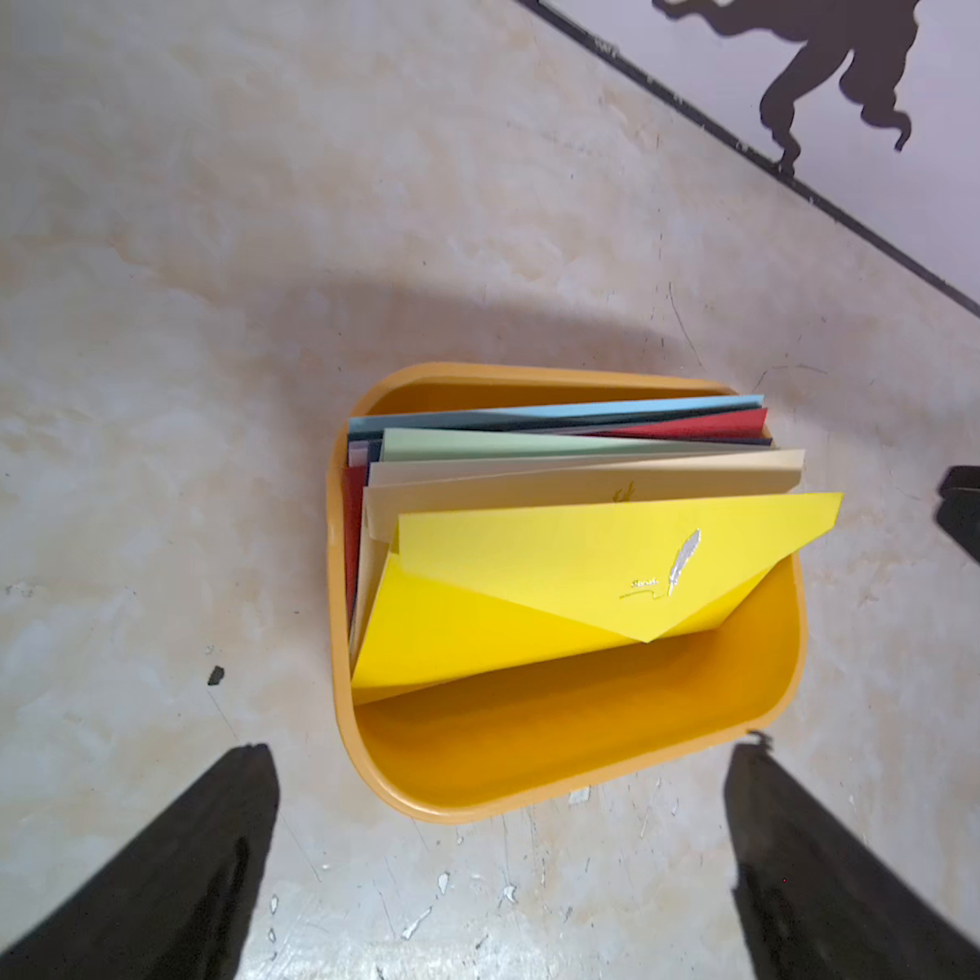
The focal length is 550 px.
[request] Which is the closer one to the gripper tips, the yellow envelope at column 546, row 594 or the envelopes at column 554, row 459?
[reply] yellow envelope
